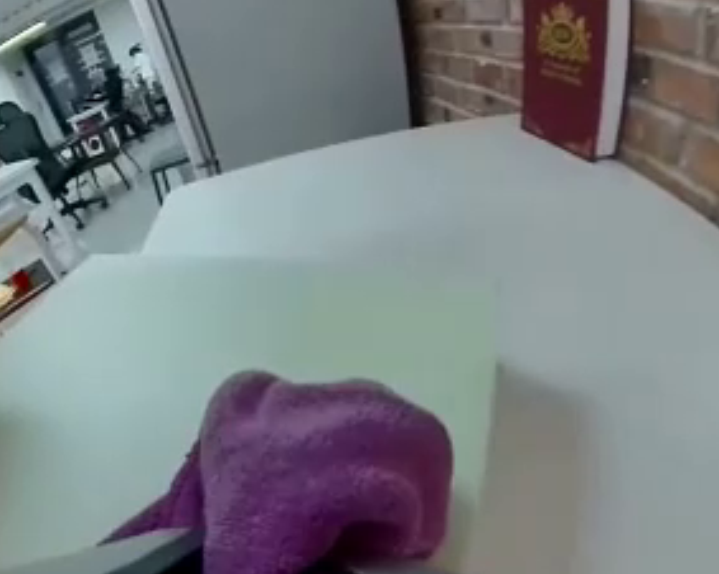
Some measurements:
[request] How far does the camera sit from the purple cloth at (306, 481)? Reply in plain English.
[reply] That's 8.7 centimetres.
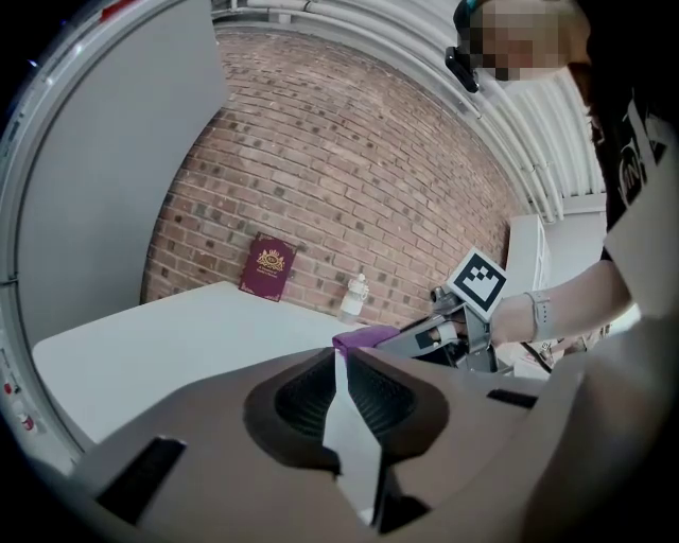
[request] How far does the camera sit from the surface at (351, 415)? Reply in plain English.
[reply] That's 17.6 centimetres.
